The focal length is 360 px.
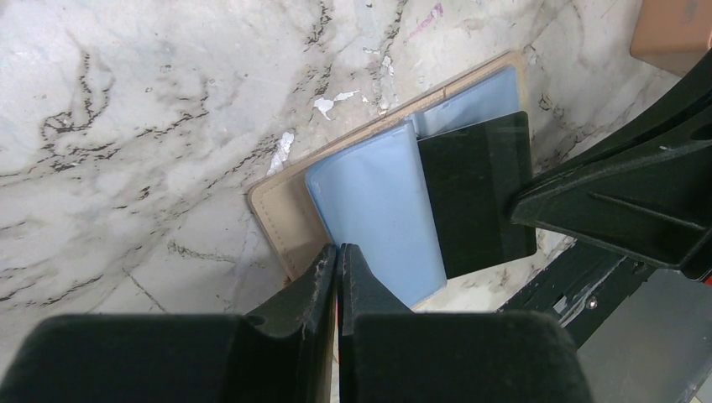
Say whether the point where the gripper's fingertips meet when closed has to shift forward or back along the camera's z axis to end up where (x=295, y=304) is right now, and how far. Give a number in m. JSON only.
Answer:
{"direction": "back", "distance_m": 0.065}

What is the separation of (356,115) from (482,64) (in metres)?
0.078

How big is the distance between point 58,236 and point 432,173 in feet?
0.469

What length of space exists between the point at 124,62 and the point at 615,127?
1.020 ft

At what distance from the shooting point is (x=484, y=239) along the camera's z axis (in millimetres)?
191

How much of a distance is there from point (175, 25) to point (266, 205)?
6.7cm

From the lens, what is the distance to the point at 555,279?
28.4 cm

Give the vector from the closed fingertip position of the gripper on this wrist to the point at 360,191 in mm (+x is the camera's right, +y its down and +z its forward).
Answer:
(8, -25, 3)

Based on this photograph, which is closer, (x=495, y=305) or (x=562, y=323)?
(x=495, y=305)

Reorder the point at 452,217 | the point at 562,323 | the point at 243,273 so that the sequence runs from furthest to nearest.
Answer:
the point at 562,323
the point at 452,217
the point at 243,273

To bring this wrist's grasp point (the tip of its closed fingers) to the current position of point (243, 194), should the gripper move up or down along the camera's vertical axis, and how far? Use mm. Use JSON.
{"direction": "up", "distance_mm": 23}

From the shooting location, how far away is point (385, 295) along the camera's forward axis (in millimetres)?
90

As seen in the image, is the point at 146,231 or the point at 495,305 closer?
the point at 146,231

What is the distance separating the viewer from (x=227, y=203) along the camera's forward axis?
13.6 centimetres

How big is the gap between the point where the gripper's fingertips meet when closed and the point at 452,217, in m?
0.064

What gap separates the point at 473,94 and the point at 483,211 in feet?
0.190

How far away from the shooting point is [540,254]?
10.33 inches

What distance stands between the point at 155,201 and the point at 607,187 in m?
0.191

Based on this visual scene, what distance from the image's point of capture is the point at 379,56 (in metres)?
0.152

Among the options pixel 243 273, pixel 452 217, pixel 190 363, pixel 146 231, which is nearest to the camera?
pixel 190 363

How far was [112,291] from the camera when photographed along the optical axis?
4.83 inches

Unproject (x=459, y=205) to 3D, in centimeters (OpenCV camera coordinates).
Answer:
(5.0, 0.0, 18.0)

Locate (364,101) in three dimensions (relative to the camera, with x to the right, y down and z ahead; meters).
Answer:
(0.002, -0.044, 0.154)

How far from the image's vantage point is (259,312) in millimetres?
78

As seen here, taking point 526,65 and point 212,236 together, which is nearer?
point 212,236

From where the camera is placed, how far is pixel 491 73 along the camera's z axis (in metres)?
0.188

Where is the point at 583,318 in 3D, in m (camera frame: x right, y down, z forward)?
(0.201, 0.101, 0.323)
